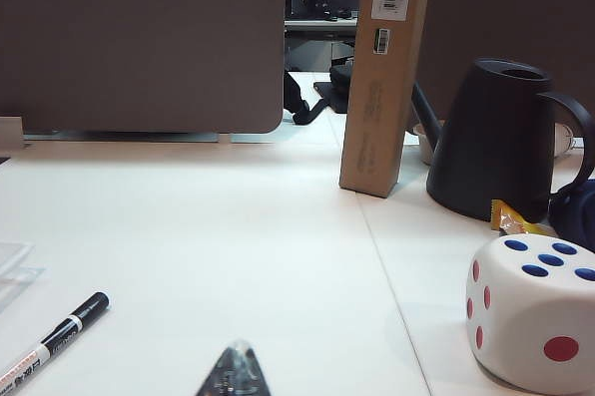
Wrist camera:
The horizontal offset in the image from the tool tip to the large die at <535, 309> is 16.6 centimeters right.
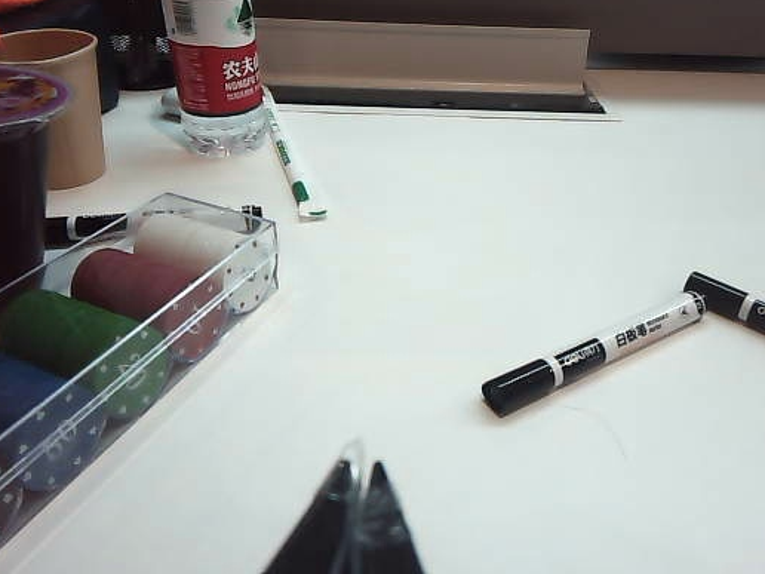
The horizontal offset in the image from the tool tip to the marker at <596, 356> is 9.1 centimeters right.
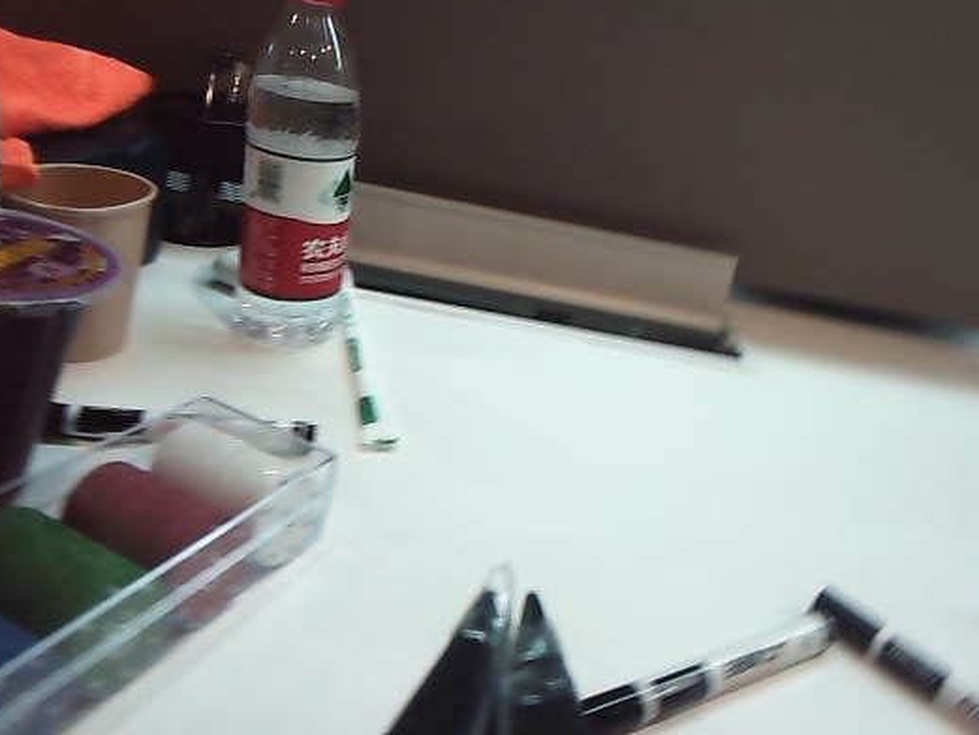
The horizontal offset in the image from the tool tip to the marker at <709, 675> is 5.6 centimeters right.
